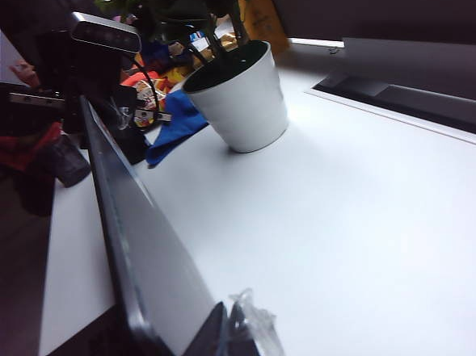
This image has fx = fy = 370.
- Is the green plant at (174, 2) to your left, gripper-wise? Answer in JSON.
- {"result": true}
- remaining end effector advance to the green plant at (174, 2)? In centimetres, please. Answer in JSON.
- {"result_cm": 40.1}
